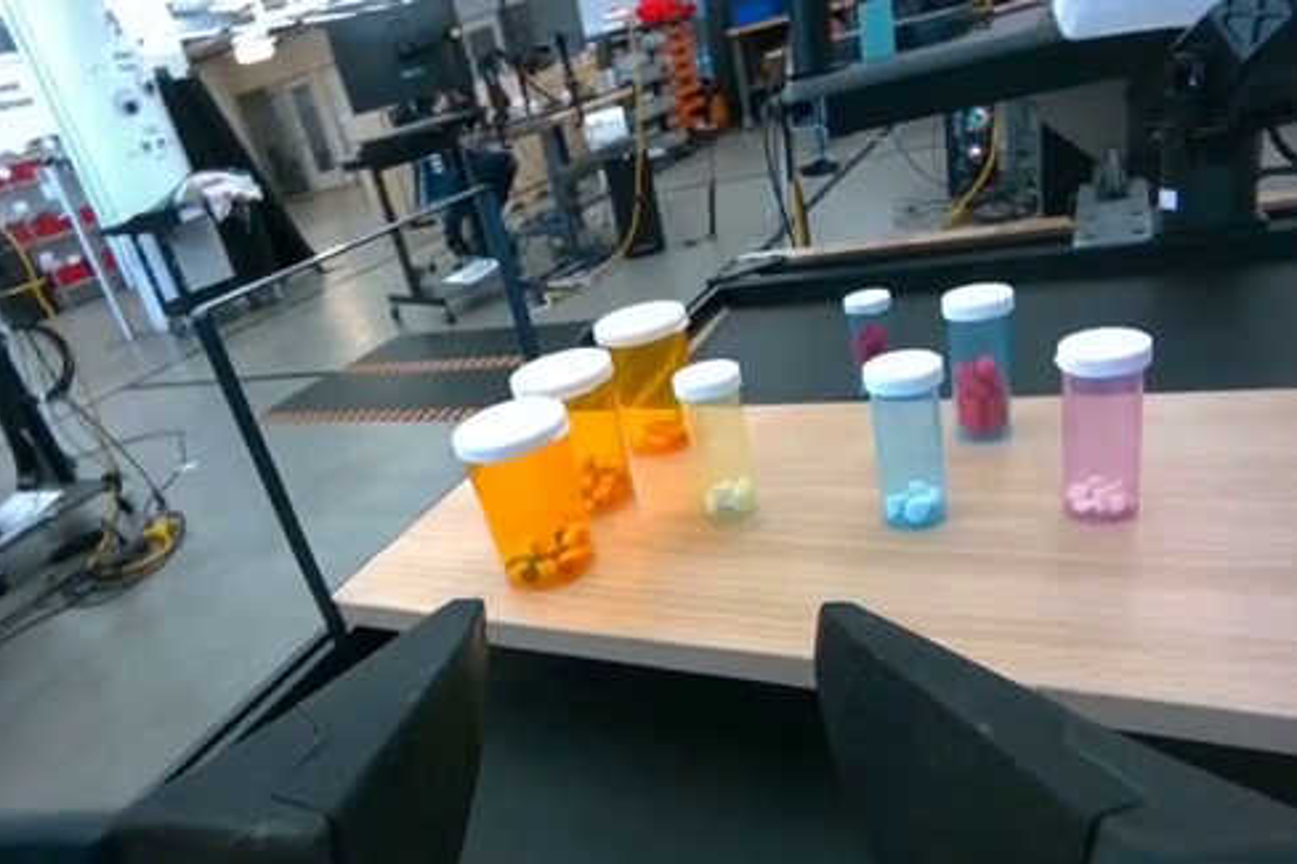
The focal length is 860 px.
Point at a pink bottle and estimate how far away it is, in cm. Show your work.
Location: (1104, 357)
Edges: (1104, 328), (1104, 519)
Size in pixels = 519 - 328 = 191 px
Actual size ≈ 6.5 cm
Distance from the camera = focal length × actual size / size in pixels = 860 × 6.5 / 191 = 29.3 cm
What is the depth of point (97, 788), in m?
1.441
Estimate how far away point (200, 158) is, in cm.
339.3
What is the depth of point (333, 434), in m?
2.474
